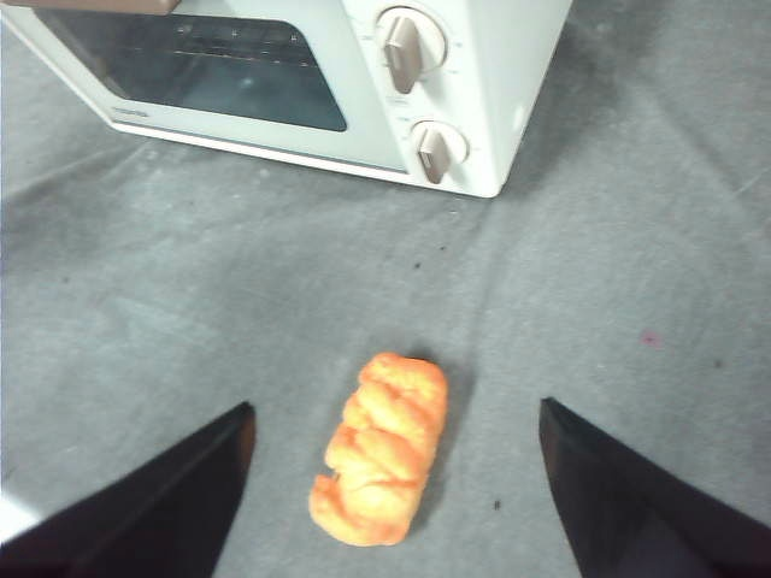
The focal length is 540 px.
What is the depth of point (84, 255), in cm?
47.0
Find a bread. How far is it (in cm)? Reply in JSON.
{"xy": [380, 449], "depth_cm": 29.2}
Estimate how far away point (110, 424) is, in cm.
39.0
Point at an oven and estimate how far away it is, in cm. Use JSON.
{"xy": [363, 84], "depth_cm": 31.2}
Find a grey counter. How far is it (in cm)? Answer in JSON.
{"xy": [627, 302], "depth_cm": 33.8}
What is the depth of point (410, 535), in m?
0.310
